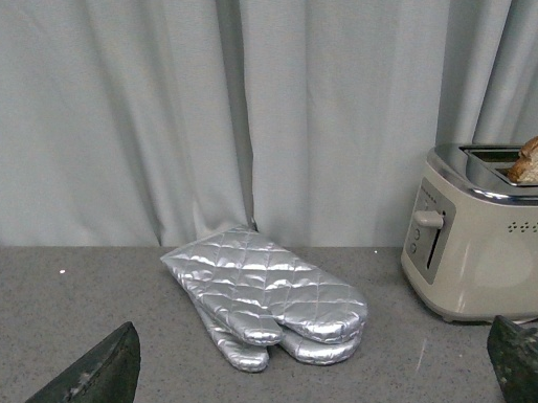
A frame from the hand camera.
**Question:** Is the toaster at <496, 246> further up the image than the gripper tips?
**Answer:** Yes.

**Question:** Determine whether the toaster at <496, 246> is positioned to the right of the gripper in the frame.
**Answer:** Yes.

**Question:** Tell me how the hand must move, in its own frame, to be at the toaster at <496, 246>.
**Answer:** Right: 9.4 in; down: 6.0 in; forward: 12.5 in.

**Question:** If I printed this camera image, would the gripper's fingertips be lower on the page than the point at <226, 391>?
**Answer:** No.

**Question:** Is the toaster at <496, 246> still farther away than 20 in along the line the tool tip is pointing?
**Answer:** No.

